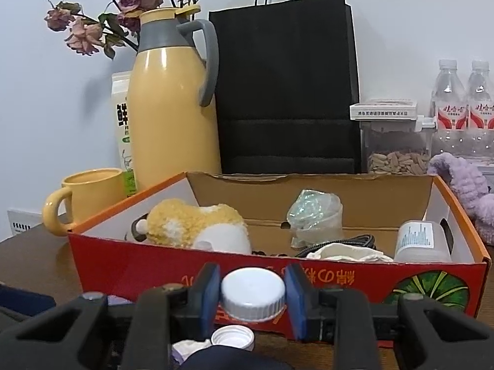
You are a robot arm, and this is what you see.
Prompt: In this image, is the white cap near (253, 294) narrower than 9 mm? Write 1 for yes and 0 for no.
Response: 0

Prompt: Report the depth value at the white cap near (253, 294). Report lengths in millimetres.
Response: Somewhere near 119 mm.

